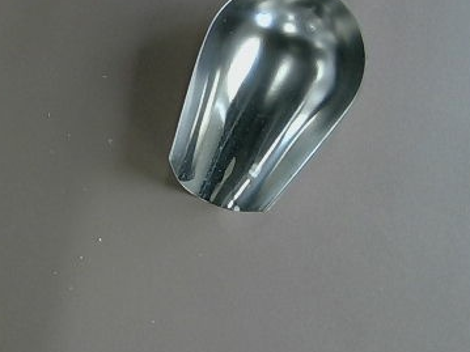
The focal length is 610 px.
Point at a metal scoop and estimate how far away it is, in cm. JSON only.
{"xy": [275, 83], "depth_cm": 37.6}
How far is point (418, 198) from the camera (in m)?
0.394
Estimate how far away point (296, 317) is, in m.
0.386
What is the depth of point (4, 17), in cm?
40.0
